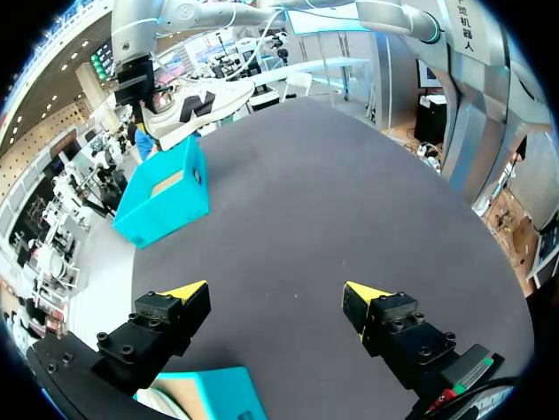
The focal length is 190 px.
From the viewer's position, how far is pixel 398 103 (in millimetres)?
1532

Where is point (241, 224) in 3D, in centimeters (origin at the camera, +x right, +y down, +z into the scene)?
(-9.5, 3.6, 46.0)

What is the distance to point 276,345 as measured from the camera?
26.4 centimetres

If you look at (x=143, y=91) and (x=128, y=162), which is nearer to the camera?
(x=143, y=91)

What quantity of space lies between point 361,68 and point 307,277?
2.978 metres

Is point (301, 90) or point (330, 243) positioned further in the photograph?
point (301, 90)

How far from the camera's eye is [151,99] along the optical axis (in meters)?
0.279

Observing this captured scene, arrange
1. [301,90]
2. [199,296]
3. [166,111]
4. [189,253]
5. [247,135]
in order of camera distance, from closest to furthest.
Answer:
[199,296] < [166,111] < [189,253] < [247,135] < [301,90]

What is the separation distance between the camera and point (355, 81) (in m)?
2.294

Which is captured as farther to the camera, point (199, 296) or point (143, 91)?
point (143, 91)

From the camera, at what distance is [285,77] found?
174.7 centimetres

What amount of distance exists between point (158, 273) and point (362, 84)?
10.277 ft

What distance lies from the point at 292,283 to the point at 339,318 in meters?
0.112

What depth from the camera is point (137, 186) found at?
0.606m

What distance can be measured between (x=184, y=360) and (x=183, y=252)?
0.927 feet

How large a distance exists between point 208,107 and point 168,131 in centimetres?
10.6

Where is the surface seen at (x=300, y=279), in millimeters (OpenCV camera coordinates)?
(40, 131, 336)

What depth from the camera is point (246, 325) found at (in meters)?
0.298

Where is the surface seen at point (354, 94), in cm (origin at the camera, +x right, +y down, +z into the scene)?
(125.3, -192.5, 250.5)

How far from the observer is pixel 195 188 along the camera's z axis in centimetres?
47.6

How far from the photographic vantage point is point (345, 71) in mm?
2295

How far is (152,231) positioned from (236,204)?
0.281 m

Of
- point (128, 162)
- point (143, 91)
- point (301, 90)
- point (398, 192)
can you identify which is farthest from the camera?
point (128, 162)
